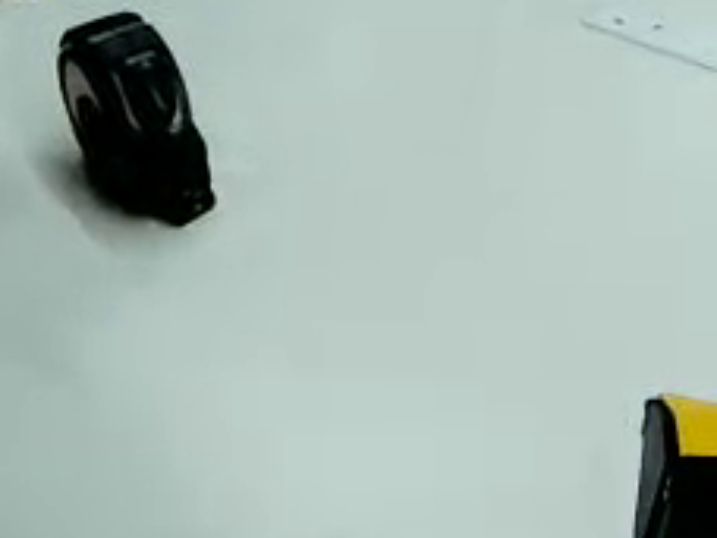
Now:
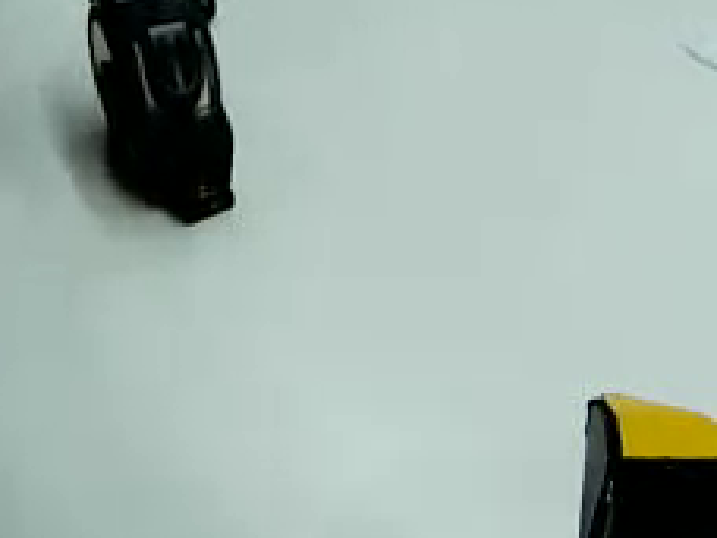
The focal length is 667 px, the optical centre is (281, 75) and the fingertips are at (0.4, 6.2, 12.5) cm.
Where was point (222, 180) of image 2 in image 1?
[203, 183]
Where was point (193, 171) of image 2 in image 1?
[177, 178]
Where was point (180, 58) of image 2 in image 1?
[157, 81]
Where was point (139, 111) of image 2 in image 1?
[123, 133]
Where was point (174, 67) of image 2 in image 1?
[151, 90]
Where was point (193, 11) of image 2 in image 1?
[154, 41]
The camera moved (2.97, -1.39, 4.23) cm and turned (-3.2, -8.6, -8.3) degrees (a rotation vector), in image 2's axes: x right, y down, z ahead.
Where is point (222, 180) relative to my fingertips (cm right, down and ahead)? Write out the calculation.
Match in image 1: (203, 183)
Lens distortion: small
With the camera's turn undone = (203, 183) rotated by (3.2, 8.6, 8.3) degrees = (291, 139)
Shift in x = 291 - 222 = 69 px
Pixels from centre = 291 - 281 = 10 px
Depth = (focal length × move right - pixels from centre × move ahead) / shift = (667 × 2.97 - 10 × 4.23) / 69 = (1980.99 - 42.3) / 69 = 1938.69 / 69 = 28.1 cm
Right of the camera = (x - centre x) × depth / focal length = (222 - 281) × 28.1 / 667 = -2.5 cm
Down from the camera = (y - centre y) × depth / focal length = (180 - 75) × 28.1 / 667 = 4.4 cm
From the fingertips = (right, down, depth) - fingertips = (-2.5, 4.4, 28.1) - (0.4, 6.2, 12.5) = (-2.9, -1.8, 15.6) cm
Would the fingertips close on that exact spot? no
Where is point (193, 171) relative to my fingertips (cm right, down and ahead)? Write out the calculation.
Match in image 1: (177, 178)
Lens distortion: small
With the camera's turn undone = (177, 178) rotated by (3.2, 8.6, 8.3) degrees = (267, 131)
Shift in x = 267 - 193 = 74 px
Pixels from centre = 267 - 281 = -14 px
Depth = (focal length × move right - pixels from centre × move ahead) / shift = (667 × 2.97 - (-14) × 4.23) / 74 = (1980.99 - (-59.22)) / 74 = 2040.21 / 74 = 27.6 cm
Right of the camera = (x - centre x) × depth / focal length = (193 - 281) × 27.6 / 667 = -3.6 cm
Down from the camera = (y - centre y) × depth / focal length = (171 - 75) × 27.6 / 667 = 4.0 cm
From the fingertips = (right, down, depth) - fingertips = (-3.6, 4.0, 27.6) - (0.4, 6.2, 12.5) = (-4.0, -2.2, 15.1) cm
Would the fingertips close on that exact spot? no
